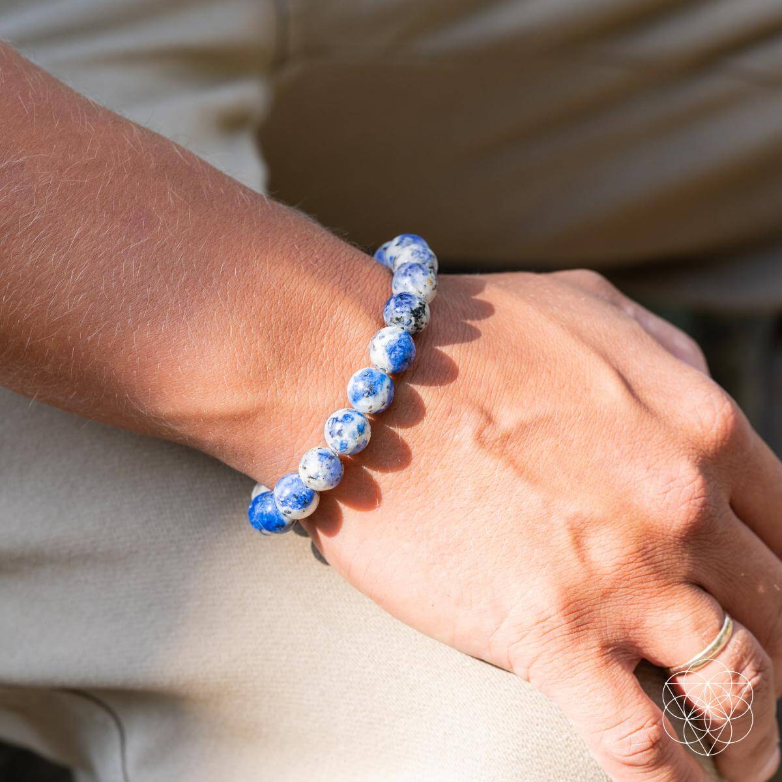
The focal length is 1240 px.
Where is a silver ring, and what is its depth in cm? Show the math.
Position in the image: (708, 650)
Edge pixels: (672, 674), (732, 627)
Size in the image = √((732 − 672)² + (674 − 627)²) = 76 px
True size ≈ 1.7 cm
Depth = focal length × true size ÷ size in the image = 1240 × 1.7 ÷ 76 = 27.7 cm
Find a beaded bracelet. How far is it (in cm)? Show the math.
Position in the image: (360, 388)
Edge pixels: (275, 534), (433, 253)
Size in the image = √((433 − 275)² + (534 − 253)²) = 322 px
True size ≈ 7.0 cm
Depth = focal length × true size ÷ size in the image = 1240 × 7.0 ÷ 322 = 27.0 cm
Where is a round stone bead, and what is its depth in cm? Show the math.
Position in the image: (370, 390)
Edge pixels: (347, 383), (392, 397)
Size in the image = √((392 − 347)² + (397 − 383)²) = 47 px
True size ≈ 1.0 cm
Depth = focal length × true size ÷ size in the image = 1240 × 1.0 ÷ 47 = 26.4 cm
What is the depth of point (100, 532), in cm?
29.6
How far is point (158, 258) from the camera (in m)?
0.267
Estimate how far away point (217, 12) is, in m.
0.337
